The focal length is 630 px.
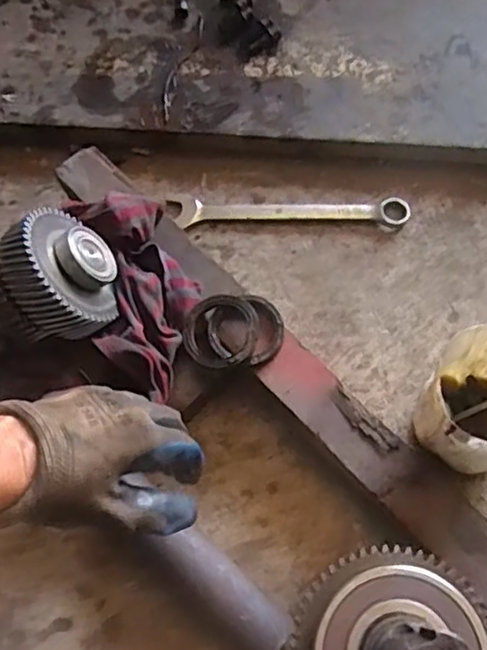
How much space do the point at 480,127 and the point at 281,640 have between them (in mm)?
525

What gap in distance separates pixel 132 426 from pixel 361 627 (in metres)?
0.187

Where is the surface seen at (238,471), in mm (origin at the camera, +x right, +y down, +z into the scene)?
(-4, 132, 570)

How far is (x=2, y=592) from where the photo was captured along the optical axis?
21.46 inches

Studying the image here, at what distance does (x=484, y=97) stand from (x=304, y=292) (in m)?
0.287

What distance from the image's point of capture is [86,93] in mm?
713

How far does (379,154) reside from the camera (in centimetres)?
66.5

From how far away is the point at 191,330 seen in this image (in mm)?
562

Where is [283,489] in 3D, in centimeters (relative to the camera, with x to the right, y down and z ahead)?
(3.5, 14.6, 55.6)

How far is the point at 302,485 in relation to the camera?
21.85 inches

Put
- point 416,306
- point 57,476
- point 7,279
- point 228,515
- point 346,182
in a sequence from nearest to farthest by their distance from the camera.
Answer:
point 57,476
point 7,279
point 228,515
point 416,306
point 346,182

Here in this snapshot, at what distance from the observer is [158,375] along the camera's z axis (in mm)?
515

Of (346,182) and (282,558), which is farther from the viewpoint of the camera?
(346,182)

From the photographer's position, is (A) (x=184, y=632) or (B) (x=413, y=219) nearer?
(A) (x=184, y=632)

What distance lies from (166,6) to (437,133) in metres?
0.349

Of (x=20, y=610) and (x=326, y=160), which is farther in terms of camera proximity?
(x=326, y=160)

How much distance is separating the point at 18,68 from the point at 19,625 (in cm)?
57.8

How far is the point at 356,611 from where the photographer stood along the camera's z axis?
1.274 feet

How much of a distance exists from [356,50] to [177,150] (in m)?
0.230

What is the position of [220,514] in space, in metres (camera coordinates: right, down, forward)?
(-0.019, 0.167, 0.557)

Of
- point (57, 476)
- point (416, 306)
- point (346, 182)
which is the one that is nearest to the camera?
point (57, 476)

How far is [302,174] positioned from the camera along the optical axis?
0.681 metres

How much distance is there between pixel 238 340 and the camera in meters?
0.562
